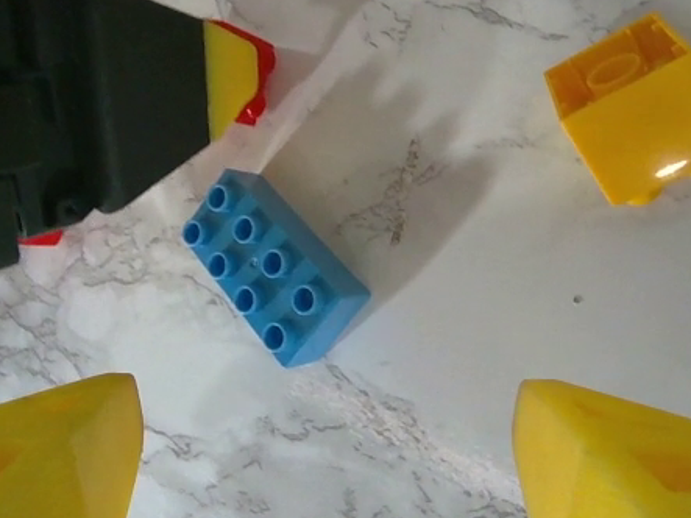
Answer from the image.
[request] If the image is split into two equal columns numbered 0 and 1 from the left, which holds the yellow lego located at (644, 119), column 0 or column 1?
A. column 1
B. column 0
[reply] A
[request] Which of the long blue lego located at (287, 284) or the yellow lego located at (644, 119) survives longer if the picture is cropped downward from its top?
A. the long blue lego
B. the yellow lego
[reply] A
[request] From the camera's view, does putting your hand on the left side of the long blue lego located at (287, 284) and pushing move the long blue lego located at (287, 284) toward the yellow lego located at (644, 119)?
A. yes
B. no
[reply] A
